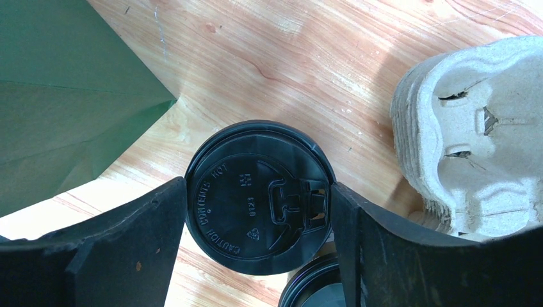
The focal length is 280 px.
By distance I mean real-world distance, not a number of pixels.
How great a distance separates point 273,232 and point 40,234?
24.8 cm

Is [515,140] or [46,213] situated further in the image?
[46,213]

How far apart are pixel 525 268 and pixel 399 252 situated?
0.101 ft

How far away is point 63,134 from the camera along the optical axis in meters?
0.145

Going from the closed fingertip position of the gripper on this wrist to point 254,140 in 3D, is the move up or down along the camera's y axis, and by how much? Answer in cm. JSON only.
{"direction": "up", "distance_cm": 2.4}

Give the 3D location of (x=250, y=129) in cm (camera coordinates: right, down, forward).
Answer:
(-0.9, -1.2, 14.4)

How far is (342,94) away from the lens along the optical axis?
9.40 inches

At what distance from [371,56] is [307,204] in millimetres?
156

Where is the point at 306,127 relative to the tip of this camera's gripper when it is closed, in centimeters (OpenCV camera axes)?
(3.9, -3.9, 9.4)

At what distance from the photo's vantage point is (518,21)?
0.751ft

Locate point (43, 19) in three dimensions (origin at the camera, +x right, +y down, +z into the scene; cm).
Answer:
(-10.9, -6.4, 13.2)

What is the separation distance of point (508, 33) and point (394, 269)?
0.267 meters

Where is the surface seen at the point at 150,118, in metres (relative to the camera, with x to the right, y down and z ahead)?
(-0.101, -0.028, 0.234)

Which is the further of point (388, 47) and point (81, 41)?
point (388, 47)

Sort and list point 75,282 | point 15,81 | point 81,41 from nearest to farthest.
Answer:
point 75,282
point 15,81
point 81,41

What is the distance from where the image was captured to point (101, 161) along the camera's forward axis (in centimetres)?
23.1

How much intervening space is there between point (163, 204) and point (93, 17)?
0.585 feet

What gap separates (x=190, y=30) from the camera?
0.231 m

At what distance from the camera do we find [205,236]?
5.80 inches

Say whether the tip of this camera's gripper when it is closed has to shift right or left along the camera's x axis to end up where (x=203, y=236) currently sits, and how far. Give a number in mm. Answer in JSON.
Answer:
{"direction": "left", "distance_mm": 29}

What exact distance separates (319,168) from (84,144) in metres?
0.160

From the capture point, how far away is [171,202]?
126mm

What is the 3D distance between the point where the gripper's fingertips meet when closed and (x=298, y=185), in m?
0.022

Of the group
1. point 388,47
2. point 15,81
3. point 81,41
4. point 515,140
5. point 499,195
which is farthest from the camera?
point 388,47

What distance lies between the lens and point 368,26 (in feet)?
0.756

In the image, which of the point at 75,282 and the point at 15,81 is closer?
the point at 75,282

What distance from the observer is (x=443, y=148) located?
0.212m
